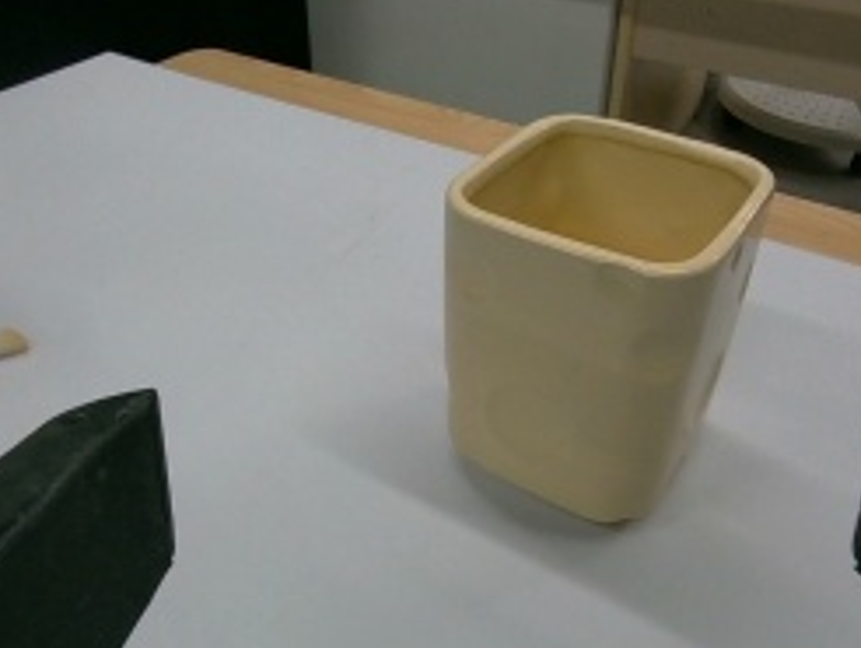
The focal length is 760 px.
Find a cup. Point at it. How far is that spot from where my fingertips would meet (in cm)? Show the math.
Where the fingertips would meet: at (503, 415), depth ~ 11.2 cm
Cup: at (607, 211), depth ~ 27.4 cm
Ahead = object depth - fingertip depth = 27.4 - 11.2 = 16.2 cm
Right of the fingertips ~ 5.0 cm
Down from the fingertips ~ -6.4 cm
Total distance = sqrt(ahead**2 + right**2 + down**2) = sqrt(16.2**2 + 5.0**2 + (-6.4)**2) = 18.1 cm
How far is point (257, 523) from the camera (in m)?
0.265
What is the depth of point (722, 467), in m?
0.282
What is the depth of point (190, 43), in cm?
157.1
